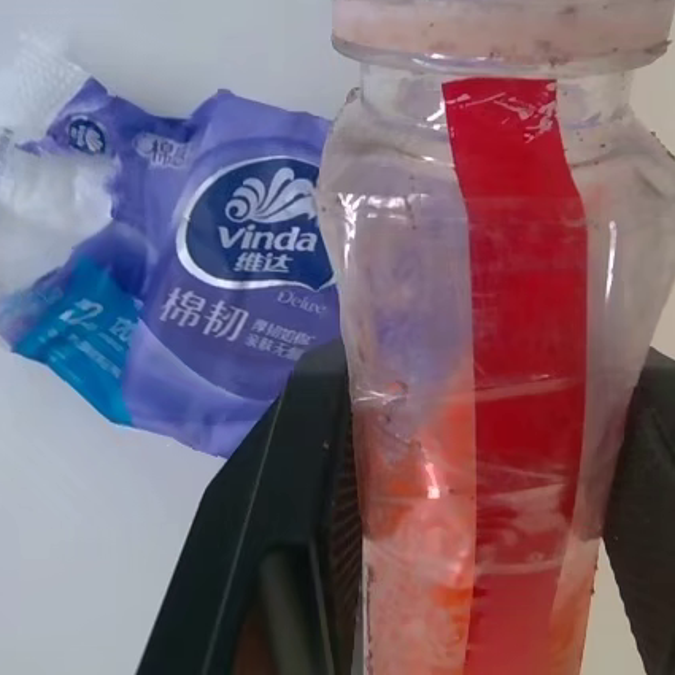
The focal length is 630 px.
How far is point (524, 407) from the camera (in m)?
0.068
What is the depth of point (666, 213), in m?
0.065
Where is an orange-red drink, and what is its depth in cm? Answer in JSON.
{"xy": [424, 564], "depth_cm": 7.8}
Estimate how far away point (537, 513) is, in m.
0.074
